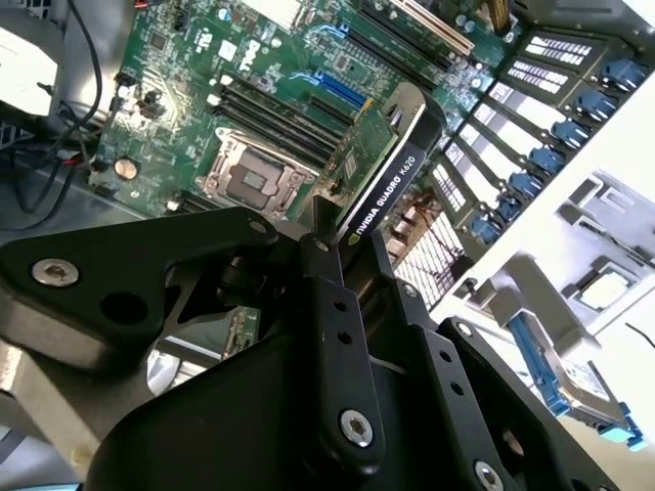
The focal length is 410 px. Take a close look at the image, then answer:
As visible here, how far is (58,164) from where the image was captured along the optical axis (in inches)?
15.39

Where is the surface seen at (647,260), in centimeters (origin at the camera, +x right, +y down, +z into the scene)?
(36.4, 1.8, 45.4)

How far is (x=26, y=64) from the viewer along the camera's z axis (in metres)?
0.27

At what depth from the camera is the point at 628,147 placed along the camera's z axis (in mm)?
406

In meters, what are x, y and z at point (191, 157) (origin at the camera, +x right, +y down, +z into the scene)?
(-0.129, -0.084, 0.386)

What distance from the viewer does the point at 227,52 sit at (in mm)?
339

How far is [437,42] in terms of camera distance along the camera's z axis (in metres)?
0.33

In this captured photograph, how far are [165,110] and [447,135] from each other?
0.26m

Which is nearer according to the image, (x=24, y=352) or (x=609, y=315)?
(x=24, y=352)

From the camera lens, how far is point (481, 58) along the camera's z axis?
341mm

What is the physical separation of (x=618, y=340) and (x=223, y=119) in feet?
1.94

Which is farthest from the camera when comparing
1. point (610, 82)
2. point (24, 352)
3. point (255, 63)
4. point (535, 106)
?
point (255, 63)

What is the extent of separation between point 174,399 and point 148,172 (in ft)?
1.24

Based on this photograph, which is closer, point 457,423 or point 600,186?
point 457,423

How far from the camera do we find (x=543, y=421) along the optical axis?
0.09 m

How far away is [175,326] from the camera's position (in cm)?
9.2

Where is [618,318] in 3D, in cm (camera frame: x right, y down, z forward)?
(38.5, 9.8, 52.8)

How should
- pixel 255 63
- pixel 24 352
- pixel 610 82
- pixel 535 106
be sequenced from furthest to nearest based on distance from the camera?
pixel 255 63 → pixel 535 106 → pixel 610 82 → pixel 24 352

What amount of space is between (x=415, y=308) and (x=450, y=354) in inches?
0.85

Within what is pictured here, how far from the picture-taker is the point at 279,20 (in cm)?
32.3

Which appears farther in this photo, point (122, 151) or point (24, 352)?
point (122, 151)

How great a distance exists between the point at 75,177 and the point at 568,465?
0.45 metres

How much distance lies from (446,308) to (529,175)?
10.7cm
